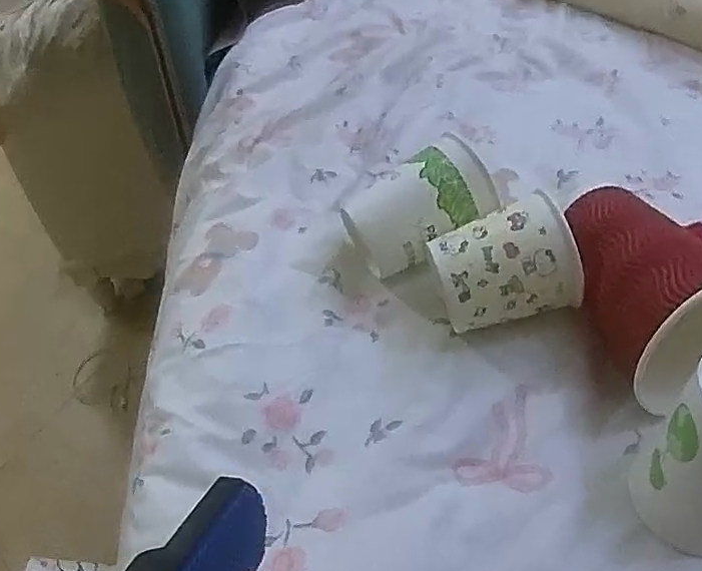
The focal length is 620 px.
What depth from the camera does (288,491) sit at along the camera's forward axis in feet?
0.935

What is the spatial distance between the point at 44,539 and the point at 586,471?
0.879 metres

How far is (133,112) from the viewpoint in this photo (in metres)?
0.599

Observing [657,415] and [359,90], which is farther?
[359,90]

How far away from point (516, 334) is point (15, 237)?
1.450m

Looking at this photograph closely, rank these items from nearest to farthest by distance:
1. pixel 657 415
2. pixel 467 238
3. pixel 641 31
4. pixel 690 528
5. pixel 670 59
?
pixel 690 528
pixel 657 415
pixel 467 238
pixel 670 59
pixel 641 31

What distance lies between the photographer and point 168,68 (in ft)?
1.795

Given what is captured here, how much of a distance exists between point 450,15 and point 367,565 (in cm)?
61.0

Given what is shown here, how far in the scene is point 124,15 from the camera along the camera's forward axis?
20.09 inches

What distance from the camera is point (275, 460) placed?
298 millimetres

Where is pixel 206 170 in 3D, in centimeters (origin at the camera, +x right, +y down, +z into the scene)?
(-12.0, -9.1, 48.7)

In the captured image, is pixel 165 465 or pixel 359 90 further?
pixel 359 90

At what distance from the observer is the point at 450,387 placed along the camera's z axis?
31.5cm

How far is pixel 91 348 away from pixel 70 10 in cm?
60.3

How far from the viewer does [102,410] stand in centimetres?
97.4

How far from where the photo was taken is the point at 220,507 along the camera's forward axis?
0.104 meters

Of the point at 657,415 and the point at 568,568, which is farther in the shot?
the point at 657,415

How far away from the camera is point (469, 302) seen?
31.0 centimetres

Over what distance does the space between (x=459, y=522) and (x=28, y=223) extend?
58.72 inches

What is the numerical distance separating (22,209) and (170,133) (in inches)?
45.19

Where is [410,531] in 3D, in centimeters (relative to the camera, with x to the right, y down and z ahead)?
(2.2, 10.8, 25.8)

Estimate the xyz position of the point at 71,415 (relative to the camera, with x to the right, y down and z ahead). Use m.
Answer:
(-0.497, 0.211, 0.980)

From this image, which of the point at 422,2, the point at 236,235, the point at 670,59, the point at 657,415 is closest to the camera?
the point at 657,415
